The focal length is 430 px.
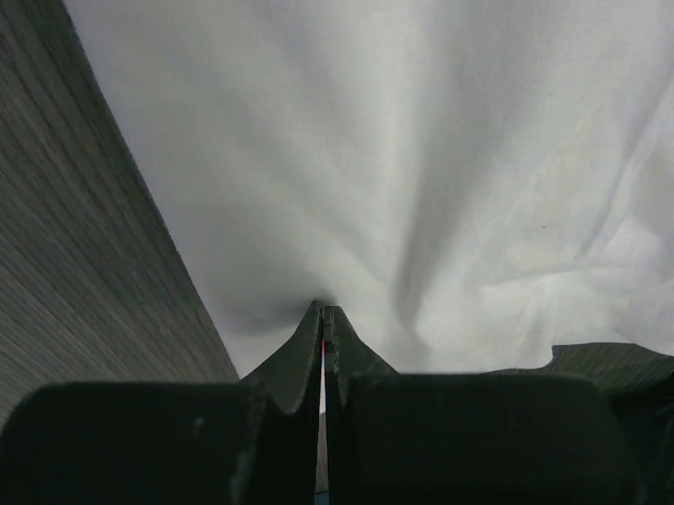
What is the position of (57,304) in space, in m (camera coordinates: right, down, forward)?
(-0.085, 0.016, 0.127)

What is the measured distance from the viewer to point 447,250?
135 mm

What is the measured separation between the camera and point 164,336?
15.0 cm

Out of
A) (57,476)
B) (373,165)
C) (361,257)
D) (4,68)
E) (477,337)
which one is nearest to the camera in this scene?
(57,476)

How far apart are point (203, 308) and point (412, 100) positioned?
9.4 centimetres

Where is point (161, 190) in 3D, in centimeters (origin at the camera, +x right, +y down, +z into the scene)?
(-4.4, -1.6, 10.7)

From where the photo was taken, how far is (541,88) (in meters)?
0.10

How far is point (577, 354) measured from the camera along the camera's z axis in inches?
9.52

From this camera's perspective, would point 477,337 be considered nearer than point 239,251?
No

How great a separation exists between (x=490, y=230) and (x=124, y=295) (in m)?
0.12

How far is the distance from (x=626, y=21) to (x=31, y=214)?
0.14 m

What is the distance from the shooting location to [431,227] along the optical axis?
0.13 m

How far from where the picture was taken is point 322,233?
0.13 metres

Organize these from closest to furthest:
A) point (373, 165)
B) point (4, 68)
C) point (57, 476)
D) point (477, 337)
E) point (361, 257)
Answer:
point (57, 476)
point (4, 68)
point (373, 165)
point (361, 257)
point (477, 337)

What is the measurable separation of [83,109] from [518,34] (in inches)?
3.71

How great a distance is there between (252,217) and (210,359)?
0.246 ft

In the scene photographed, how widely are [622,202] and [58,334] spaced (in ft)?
0.61

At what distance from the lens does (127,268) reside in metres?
0.12

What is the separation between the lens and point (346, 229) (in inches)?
5.01

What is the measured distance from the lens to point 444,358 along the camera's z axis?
7.22 inches

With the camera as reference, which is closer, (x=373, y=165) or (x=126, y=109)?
(x=126, y=109)

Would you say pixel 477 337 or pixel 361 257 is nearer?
pixel 361 257

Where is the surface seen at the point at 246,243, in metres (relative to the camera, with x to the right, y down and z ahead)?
(-0.027, -0.003, 0.125)
